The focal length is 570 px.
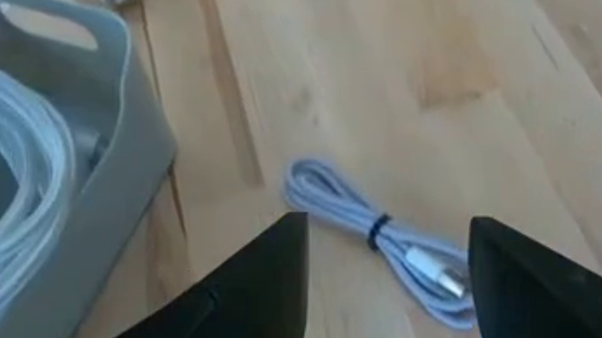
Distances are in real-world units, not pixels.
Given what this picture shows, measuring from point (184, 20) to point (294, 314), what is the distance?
0.946 feet

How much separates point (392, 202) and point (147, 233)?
12.0cm

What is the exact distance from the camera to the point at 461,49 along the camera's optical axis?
0.306 m

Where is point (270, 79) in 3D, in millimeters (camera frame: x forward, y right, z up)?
(316, -17, 50)

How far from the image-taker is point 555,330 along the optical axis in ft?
0.233

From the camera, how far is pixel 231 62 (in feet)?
1.071

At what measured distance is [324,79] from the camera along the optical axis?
31.1cm

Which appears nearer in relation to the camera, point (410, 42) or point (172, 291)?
point (172, 291)

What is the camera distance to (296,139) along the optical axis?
0.296 meters

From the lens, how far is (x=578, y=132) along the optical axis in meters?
0.272

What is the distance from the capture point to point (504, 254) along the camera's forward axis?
3.39 inches

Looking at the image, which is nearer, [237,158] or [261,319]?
[261,319]

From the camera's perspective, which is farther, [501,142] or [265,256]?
[501,142]

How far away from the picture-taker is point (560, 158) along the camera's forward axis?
268 mm

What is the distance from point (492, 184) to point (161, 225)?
0.532 ft

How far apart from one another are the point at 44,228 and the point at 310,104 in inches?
5.58

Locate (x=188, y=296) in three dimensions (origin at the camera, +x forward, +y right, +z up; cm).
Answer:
(7.5, -1.4, -1.6)

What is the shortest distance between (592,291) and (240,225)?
21.7 cm

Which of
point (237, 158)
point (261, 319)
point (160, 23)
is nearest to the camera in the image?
point (261, 319)

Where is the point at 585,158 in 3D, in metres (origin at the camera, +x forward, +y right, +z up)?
(0.266, 0.138, 0.005)

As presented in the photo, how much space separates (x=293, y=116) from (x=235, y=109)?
0.033m

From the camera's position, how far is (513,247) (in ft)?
0.291

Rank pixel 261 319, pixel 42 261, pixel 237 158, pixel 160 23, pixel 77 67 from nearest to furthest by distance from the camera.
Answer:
pixel 261 319, pixel 42 261, pixel 77 67, pixel 237 158, pixel 160 23
